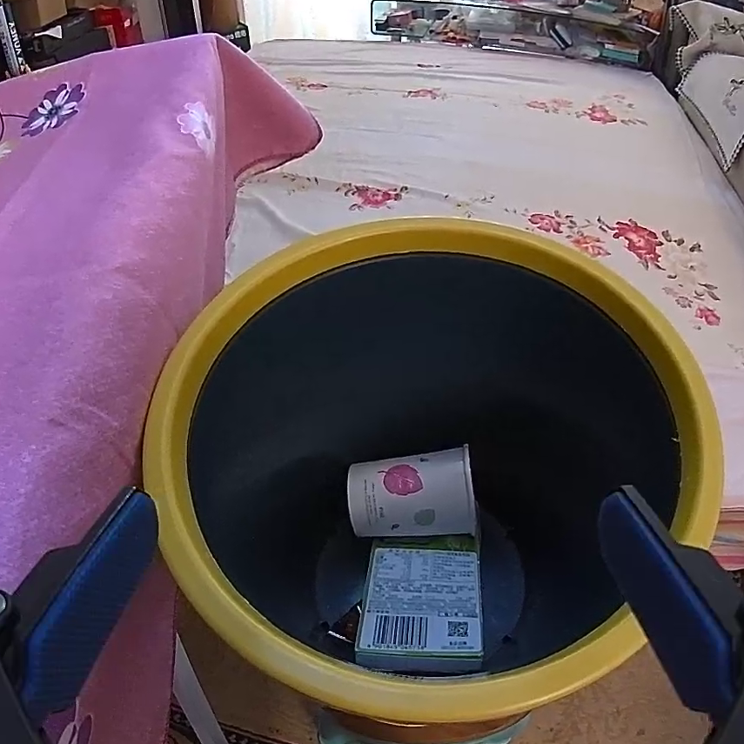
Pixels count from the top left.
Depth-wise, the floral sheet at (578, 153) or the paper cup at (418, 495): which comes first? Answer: The paper cup.
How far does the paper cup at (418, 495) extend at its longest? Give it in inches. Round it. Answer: 3 inches.
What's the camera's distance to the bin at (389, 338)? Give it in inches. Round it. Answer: 12 inches.
